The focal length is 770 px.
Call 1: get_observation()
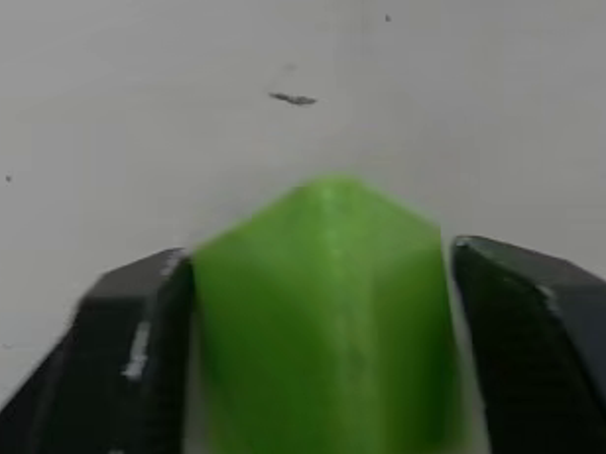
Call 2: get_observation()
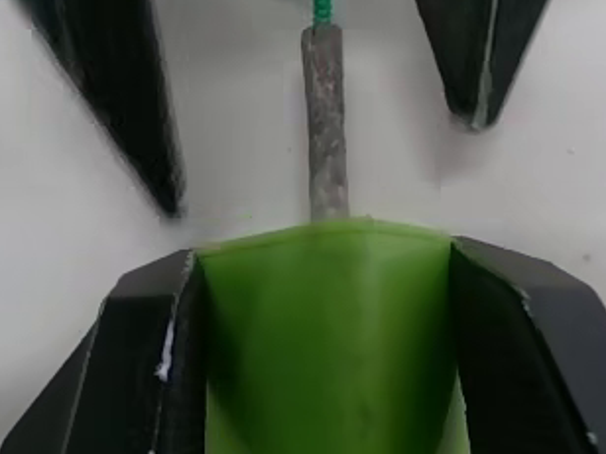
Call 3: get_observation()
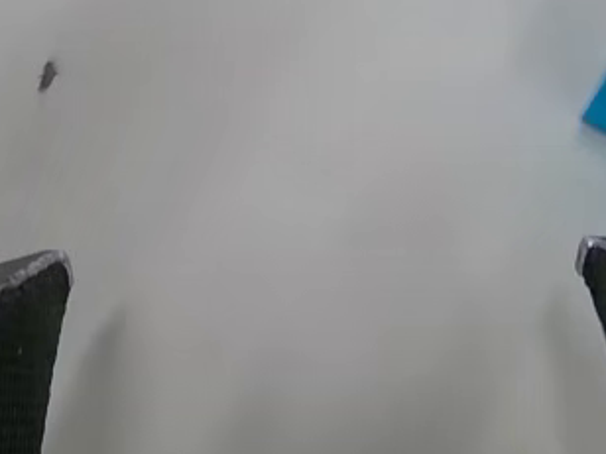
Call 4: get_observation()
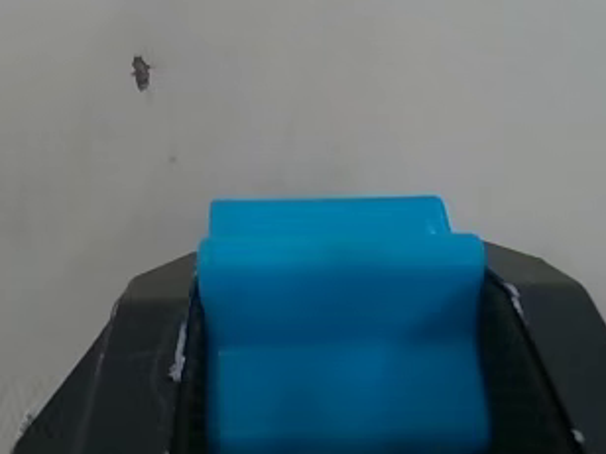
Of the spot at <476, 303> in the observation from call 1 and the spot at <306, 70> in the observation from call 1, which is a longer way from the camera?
spot at <306, 70> in the observation from call 1

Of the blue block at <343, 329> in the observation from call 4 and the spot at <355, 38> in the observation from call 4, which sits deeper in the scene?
spot at <355, 38> in the observation from call 4

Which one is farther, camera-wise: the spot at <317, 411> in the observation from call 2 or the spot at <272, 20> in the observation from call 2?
spot at <272, 20> in the observation from call 2

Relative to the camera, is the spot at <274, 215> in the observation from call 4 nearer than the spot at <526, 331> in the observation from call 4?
No

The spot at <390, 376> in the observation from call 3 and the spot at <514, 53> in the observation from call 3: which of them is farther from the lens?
spot at <514, 53> in the observation from call 3

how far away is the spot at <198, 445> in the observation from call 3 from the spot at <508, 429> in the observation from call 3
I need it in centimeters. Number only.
4.7

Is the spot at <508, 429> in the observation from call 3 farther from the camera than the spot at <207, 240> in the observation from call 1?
Yes

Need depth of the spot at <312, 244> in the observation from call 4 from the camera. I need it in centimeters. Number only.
8.0

